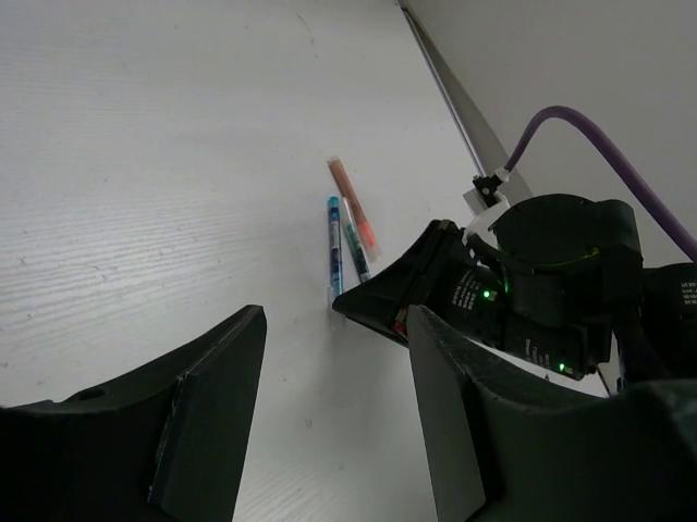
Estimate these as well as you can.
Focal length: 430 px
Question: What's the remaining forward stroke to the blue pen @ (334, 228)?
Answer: about 215 mm

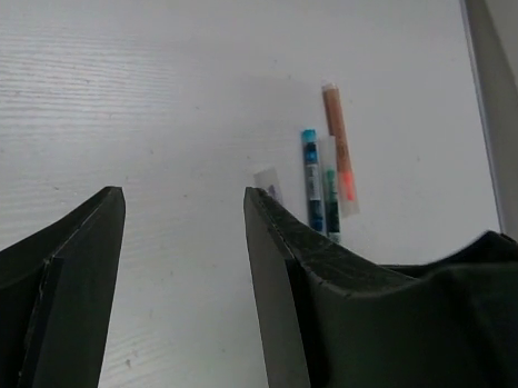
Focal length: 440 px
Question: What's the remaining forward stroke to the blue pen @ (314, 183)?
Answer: about 123 mm

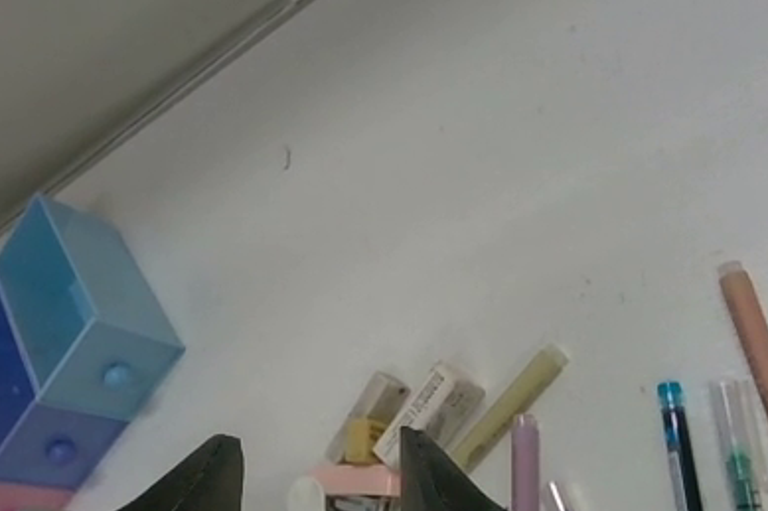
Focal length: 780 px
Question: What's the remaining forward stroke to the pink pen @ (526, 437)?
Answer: about 118 mm

